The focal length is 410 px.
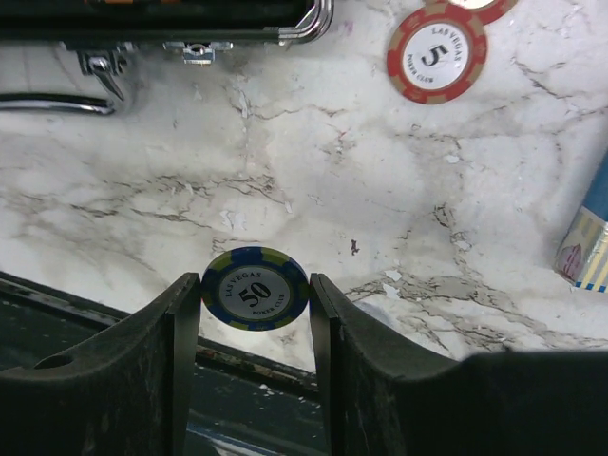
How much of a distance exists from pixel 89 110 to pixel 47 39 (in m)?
0.044

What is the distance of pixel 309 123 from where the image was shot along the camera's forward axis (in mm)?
199

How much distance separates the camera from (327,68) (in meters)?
0.189

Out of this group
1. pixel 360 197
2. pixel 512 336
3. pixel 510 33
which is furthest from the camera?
pixel 512 336

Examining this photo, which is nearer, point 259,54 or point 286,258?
point 286,258

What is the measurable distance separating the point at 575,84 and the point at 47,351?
0.356 meters

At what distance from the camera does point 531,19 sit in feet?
0.564

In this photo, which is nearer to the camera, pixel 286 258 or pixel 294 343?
pixel 286 258

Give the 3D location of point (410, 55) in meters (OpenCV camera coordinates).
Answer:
(0.045, -0.073, 0.179)

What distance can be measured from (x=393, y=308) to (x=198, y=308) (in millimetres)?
131

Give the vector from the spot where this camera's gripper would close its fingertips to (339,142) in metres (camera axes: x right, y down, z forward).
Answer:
(0.034, -0.061, 0.053)

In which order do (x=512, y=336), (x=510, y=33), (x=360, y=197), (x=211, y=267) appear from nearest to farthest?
(x=211, y=267), (x=510, y=33), (x=360, y=197), (x=512, y=336)

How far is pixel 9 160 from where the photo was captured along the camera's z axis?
0.751 ft

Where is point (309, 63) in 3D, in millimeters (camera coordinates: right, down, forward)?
(2, -75, 188)

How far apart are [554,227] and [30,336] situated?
340 mm

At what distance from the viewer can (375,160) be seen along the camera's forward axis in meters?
0.203

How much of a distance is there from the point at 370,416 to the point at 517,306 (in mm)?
193

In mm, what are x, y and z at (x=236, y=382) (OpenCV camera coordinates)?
(-46, 105, 276)

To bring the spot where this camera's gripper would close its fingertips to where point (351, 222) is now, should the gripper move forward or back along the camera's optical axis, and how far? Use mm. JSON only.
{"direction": "forward", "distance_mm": 69}

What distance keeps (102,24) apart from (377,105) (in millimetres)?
121

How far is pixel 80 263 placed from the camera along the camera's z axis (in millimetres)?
252

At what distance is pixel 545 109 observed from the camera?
0.606ft

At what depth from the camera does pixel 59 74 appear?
0.204m

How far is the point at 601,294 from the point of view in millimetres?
216

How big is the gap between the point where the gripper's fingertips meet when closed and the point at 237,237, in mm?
85

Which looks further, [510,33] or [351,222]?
[351,222]

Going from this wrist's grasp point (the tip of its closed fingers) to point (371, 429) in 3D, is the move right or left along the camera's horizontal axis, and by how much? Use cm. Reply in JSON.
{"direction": "right", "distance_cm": 2.7}
